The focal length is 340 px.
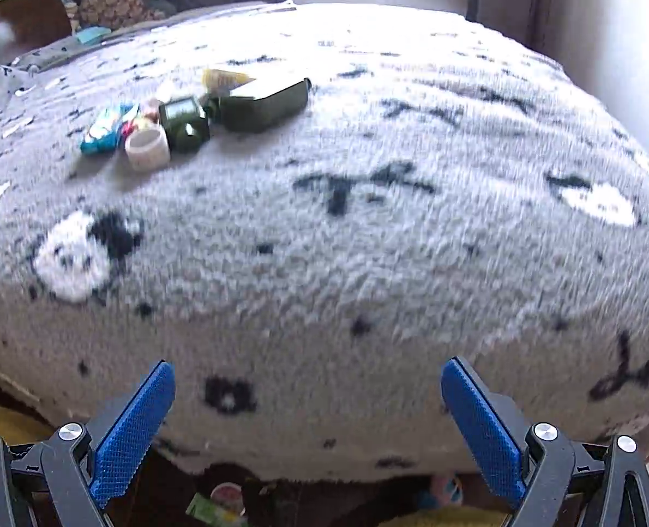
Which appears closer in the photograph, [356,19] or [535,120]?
[535,120]

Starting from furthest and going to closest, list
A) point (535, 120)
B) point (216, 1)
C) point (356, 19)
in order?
point (216, 1)
point (356, 19)
point (535, 120)

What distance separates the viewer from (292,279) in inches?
6.34

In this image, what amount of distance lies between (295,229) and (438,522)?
34.8 centimetres

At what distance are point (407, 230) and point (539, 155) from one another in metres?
0.184

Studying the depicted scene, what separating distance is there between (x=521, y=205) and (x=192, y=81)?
1.352 ft

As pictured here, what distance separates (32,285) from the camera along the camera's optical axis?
0.164 m

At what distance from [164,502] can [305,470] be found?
40.8 cm

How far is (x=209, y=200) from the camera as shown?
0.193 metres

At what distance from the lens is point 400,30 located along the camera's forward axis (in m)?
0.573

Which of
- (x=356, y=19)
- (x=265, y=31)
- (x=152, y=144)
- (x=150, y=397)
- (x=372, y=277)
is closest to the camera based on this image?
(x=150, y=397)

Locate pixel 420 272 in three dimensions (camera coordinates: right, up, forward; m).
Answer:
(0.046, -0.004, 0.157)

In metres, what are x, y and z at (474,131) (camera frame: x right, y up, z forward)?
(0.135, 0.118, 0.264)

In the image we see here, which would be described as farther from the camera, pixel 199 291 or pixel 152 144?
pixel 152 144

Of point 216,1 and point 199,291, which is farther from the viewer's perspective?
point 216,1

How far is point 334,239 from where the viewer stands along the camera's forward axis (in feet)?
0.569

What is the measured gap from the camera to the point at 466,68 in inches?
15.98

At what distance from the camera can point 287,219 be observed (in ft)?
0.600

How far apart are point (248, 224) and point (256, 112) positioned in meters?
0.119

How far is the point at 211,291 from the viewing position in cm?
16.0

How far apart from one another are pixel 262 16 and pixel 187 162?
83.8 centimetres

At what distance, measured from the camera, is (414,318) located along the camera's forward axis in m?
0.148

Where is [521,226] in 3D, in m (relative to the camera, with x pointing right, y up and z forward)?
(0.117, 0.022, 0.174)
